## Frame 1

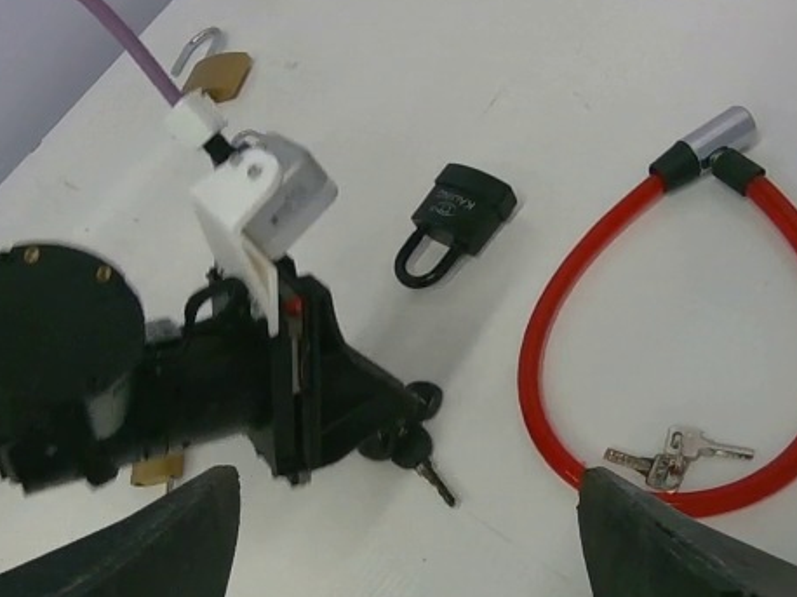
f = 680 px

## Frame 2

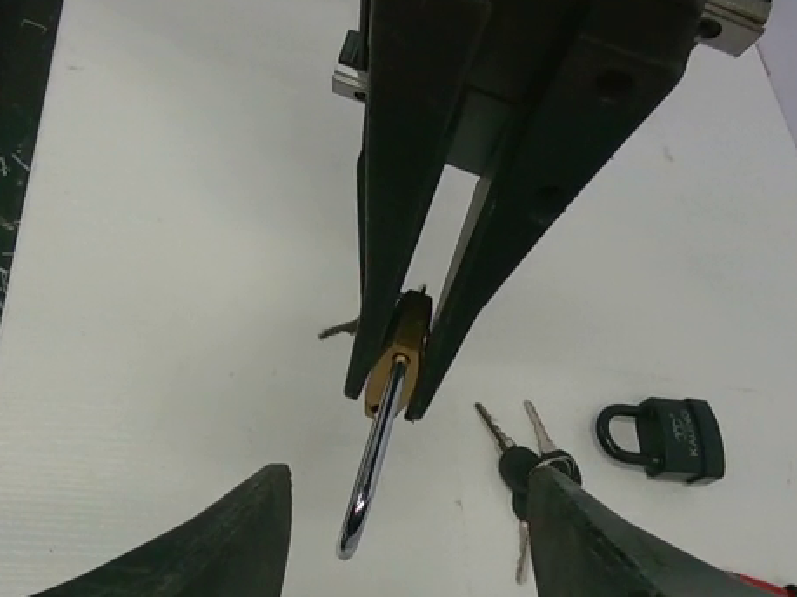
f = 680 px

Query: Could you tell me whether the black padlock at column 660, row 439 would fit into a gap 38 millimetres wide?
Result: no
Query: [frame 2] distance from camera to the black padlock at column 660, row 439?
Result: around 439 millimetres
